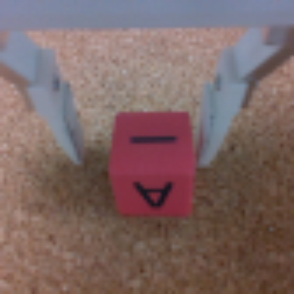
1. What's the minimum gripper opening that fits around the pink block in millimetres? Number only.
34
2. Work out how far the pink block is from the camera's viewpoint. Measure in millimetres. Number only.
148
